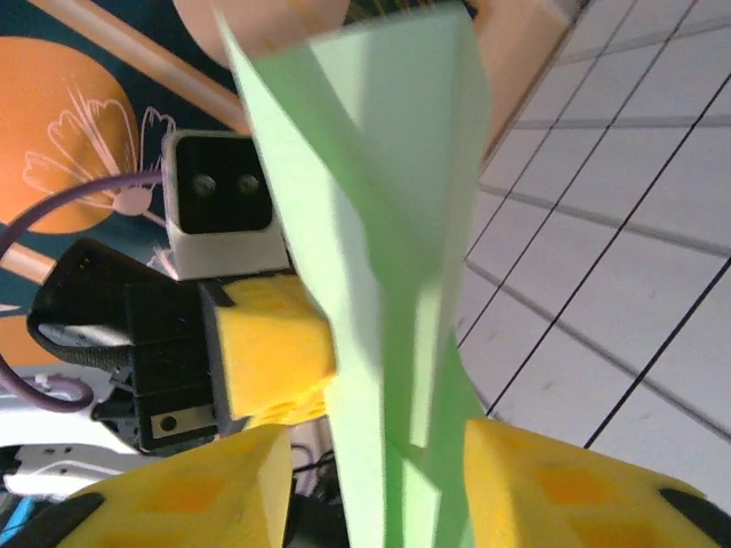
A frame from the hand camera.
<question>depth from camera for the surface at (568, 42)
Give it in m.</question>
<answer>0.620</answer>
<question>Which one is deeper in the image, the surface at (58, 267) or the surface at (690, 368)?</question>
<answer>surface at (690, 368)</answer>
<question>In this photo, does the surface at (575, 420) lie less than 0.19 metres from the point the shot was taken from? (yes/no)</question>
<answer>No</answer>
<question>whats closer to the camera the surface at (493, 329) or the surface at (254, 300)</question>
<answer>surface at (254, 300)</answer>
